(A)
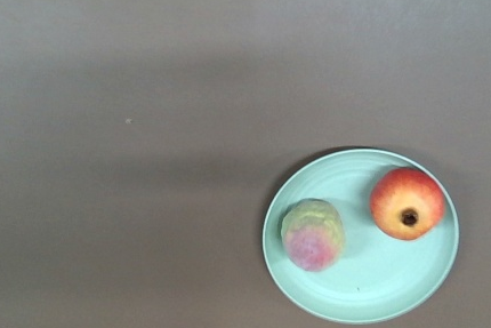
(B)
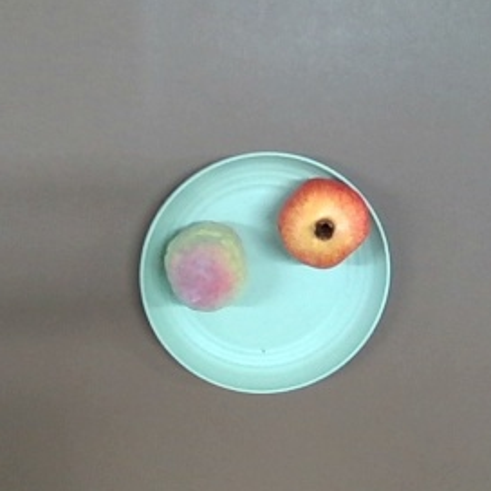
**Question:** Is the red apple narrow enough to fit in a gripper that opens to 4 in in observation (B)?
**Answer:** Yes

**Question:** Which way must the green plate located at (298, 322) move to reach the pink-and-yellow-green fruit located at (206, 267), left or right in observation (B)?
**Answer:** left

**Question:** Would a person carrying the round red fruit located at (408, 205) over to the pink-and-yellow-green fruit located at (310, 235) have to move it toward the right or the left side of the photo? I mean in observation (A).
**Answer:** left

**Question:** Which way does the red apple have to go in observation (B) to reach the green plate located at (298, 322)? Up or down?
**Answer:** down

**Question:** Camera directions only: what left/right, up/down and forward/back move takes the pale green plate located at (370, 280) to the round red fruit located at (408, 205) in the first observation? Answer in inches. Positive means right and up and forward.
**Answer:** 0.5, 3.9, -4.6

